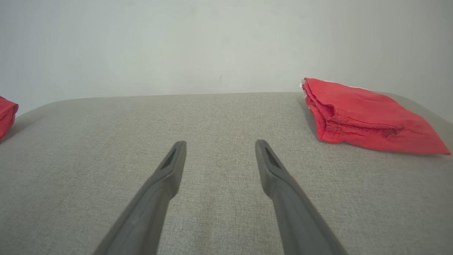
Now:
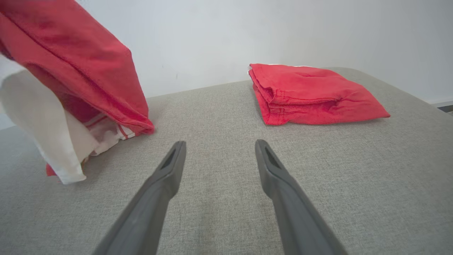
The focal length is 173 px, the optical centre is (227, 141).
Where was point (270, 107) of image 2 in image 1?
[327, 124]
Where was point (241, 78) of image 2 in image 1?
[287, 89]
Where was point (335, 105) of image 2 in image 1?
[395, 134]
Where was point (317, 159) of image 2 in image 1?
[373, 184]
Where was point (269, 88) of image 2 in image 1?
[330, 106]
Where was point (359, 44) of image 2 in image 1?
[413, 73]
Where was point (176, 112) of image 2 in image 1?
[226, 113]
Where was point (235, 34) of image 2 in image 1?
[287, 46]
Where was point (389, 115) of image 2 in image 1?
[449, 153]
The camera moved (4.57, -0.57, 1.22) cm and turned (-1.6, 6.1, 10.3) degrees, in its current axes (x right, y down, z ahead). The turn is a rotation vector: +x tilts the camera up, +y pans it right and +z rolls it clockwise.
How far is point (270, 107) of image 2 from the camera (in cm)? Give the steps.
Match in image 1: (327, 124)
Lens distortion: small
Without the rotation = (327, 124) rotated by (1.6, -6.1, -10.3) degrees = (299, 105)
Disparity in x = 299 − 270 = 29 px
Pixels from centre = 299 − 227 = 72 px
Depth = (focal length × move right − pixels from centre × move ahead) ÷ disparity = (173 × 4.57 − 72 × 1.22) ÷ 29 = (790.61 − 87.84) ÷ 29 = 702.77 ÷ 29 = 24.2 cm
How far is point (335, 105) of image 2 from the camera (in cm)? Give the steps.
Match in image 1: (395, 134)
Lens distortion: too large to triangulate
Estimated depth ≈ 22.2 cm
